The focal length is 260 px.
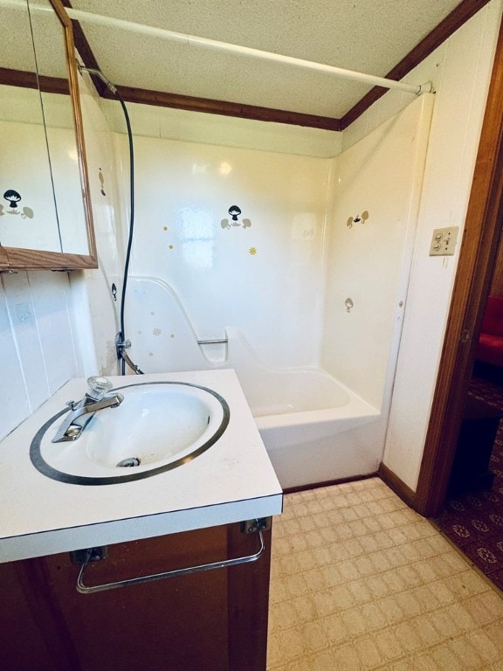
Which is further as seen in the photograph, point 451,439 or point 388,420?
point 388,420

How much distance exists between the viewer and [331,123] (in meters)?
1.93

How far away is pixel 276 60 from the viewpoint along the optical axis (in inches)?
40.4

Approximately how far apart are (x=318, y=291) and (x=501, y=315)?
2716 mm

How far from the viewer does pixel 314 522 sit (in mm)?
1379

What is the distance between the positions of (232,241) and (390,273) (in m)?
1.12

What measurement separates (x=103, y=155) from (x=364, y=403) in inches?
83.1

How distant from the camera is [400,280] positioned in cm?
143

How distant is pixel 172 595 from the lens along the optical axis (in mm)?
541

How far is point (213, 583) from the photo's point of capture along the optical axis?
0.56 m

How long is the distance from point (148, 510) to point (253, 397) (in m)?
1.80

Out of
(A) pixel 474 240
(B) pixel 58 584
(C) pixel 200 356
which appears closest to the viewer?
(B) pixel 58 584

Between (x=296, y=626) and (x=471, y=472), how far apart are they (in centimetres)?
129

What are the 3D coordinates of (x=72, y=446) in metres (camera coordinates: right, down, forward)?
(-0.44, 0.27, 0.64)

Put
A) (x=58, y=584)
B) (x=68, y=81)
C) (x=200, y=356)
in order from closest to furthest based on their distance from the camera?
(x=58, y=584) < (x=68, y=81) < (x=200, y=356)

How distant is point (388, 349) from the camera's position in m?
1.53

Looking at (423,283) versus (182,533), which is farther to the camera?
(423,283)

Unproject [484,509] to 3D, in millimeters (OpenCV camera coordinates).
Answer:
(1279, 957, 1438)

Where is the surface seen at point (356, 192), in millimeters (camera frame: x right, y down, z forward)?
(717, -973, 1783)

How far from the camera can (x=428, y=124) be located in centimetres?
126

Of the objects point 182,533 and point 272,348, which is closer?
point 182,533

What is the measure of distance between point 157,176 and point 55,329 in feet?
4.50

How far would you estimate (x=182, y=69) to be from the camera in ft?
4.70
